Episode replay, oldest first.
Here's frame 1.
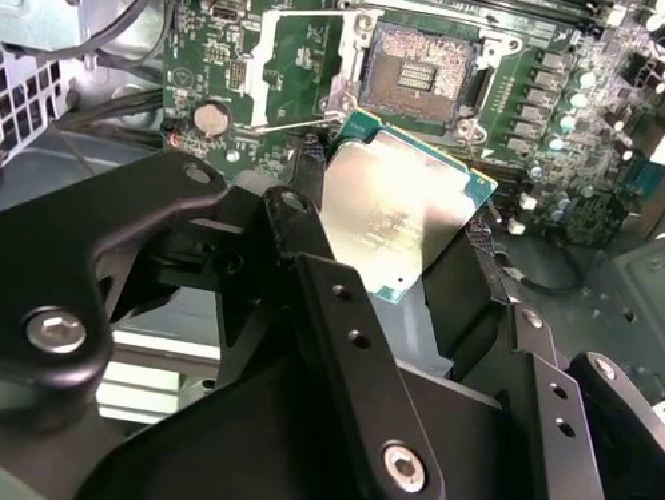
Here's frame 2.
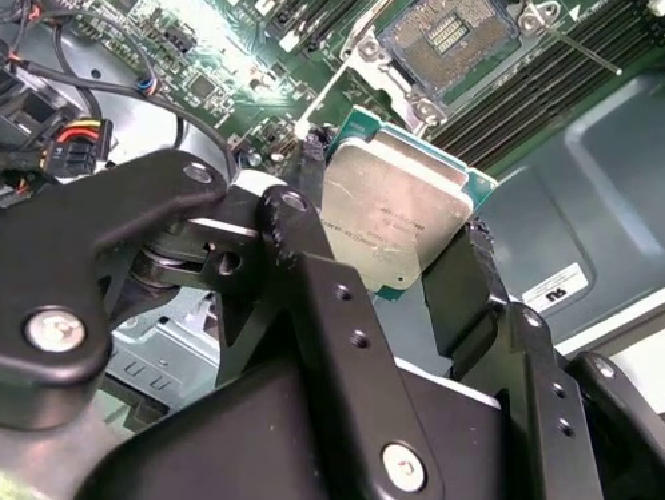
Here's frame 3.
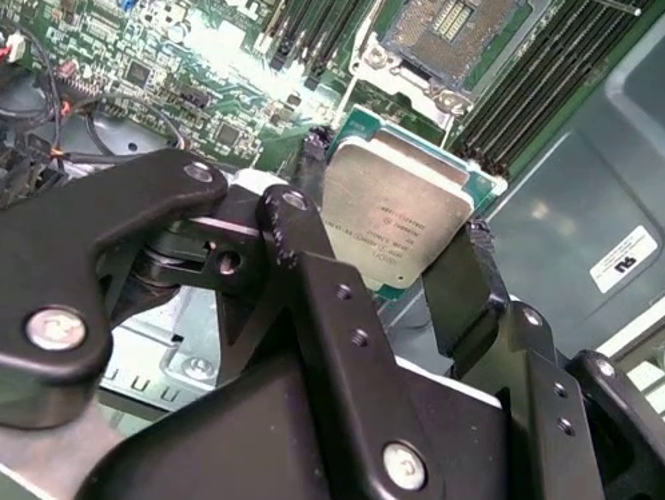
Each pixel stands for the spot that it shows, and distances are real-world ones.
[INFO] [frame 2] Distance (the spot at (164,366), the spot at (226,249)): 24.2 centimetres
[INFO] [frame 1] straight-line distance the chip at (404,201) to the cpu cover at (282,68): 18.8 centimetres
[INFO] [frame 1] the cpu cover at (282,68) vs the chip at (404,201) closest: the chip
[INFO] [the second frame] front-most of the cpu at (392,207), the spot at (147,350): the cpu at (392,207)
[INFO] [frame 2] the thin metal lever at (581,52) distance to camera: 28.0 centimetres
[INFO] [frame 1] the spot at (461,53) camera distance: 28.6 centimetres
